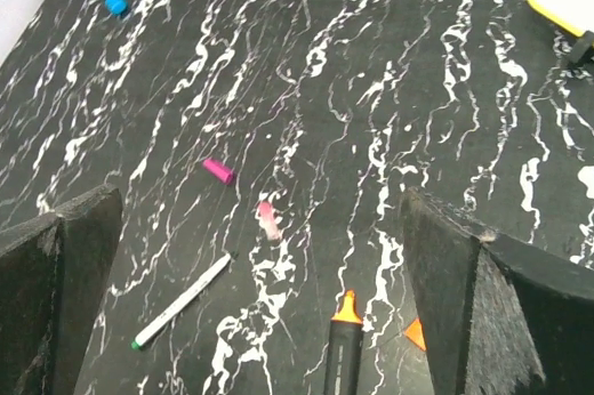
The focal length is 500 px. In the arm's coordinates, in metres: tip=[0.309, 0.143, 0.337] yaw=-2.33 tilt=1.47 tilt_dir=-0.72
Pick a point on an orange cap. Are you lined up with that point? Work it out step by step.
Orange cap: at (345, 315)
Spot straight below the gripper: (414, 366)
Offset right in the picture ~ -0.049 m
Offset up in the picture ~ 0.042 m
Picture right, in the arm's axes = (cos(yaw), sin(yaw)) = (cos(-2.33), sin(-2.33)) = (-0.688, -0.725)
Picture up, in the arm's axes = (-sin(yaw), cos(yaw)) = (0.725, -0.688)
Move = offset right * picture right + offset up * picture up = -0.049 * (-0.688, -0.725) + 0.042 * (0.725, -0.688) = (0.064, 0.007) m
Goal = tip + move = (0.309, 0.143) + (0.064, 0.007) = (0.373, 0.150) m
Length of the move = sqrt(0.064**2 + 0.007**2) = 0.064 m
Lined up (within 0.02 m)? 0.064 >= 0.02, so no
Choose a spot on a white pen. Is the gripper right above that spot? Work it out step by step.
White pen: at (181, 303)
Spot straight below the gripper: (414, 366)
Offset right in the picture ~ -0.216 m
Offset up in the picture ~ 0.072 m
Picture right, in the arm's axes = (cos(yaw), sin(yaw)) = (cos(-2.33), sin(-2.33)) = (-0.688, -0.725)
Picture up, in the arm's axes = (-sin(yaw), cos(yaw)) = (0.725, -0.688)
Move = offset right * picture right + offset up * picture up = -0.216 * (-0.688, -0.725) + 0.072 * (0.725, -0.688) = (0.201, 0.107) m
Goal = tip + move = (0.309, 0.143) + (0.201, 0.107) = (0.510, 0.250) m
Length of the move = sqrt(0.201**2 + 0.107**2) = 0.228 m
Lined up (within 0.02 m)? 0.228 >= 0.02, so no
